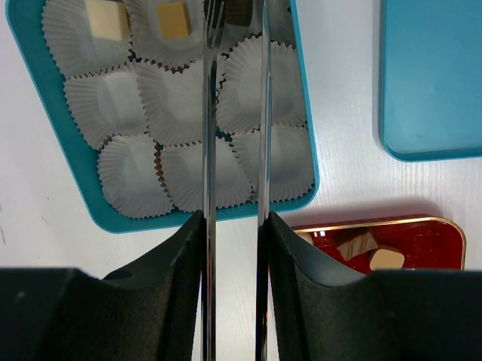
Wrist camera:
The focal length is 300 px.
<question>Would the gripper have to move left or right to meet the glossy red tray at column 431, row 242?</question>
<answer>Right.</answer>
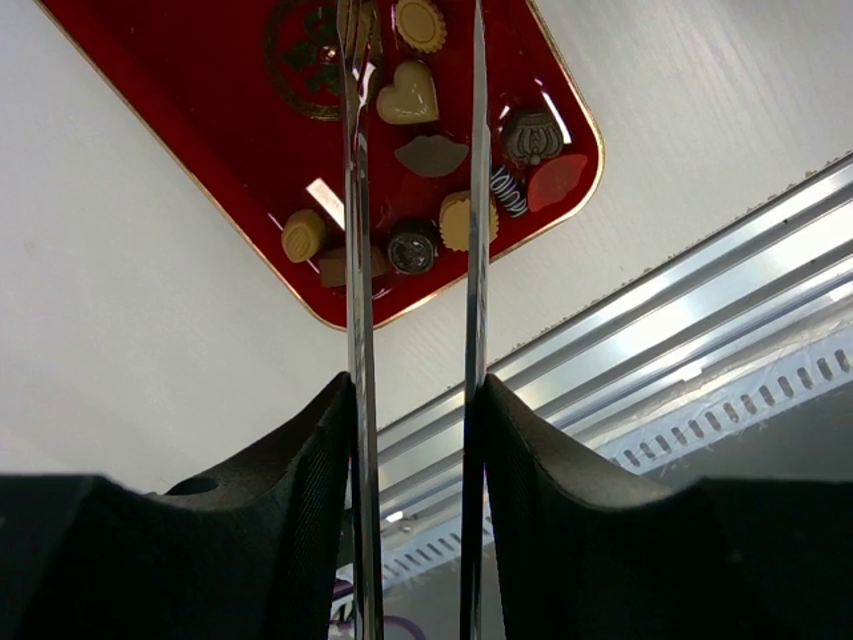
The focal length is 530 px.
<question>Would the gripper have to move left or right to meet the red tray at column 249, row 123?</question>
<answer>Left.</answer>
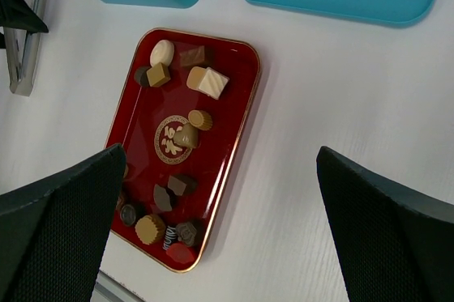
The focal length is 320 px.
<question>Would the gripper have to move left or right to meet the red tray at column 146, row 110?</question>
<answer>Left.</answer>
